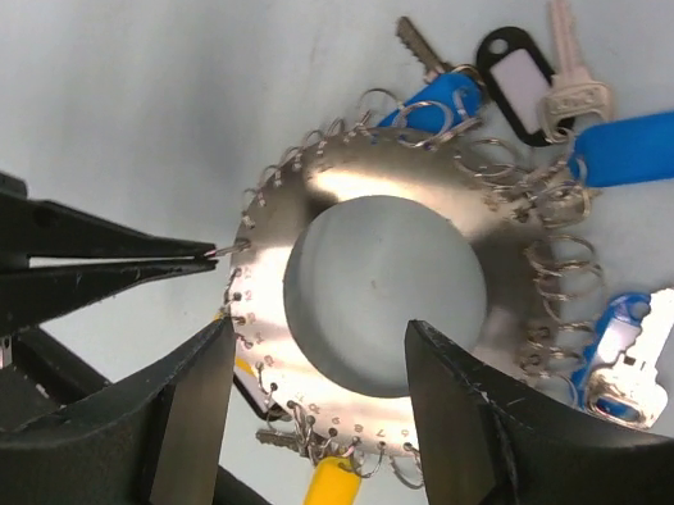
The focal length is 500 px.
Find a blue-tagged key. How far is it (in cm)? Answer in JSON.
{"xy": [672, 144], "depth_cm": 16.2}
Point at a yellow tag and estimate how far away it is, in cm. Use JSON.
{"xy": [333, 487], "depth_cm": 24.0}
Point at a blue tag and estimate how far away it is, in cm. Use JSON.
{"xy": [429, 118], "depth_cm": 20.3}
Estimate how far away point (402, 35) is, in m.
0.207
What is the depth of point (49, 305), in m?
0.164
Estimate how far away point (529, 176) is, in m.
0.188
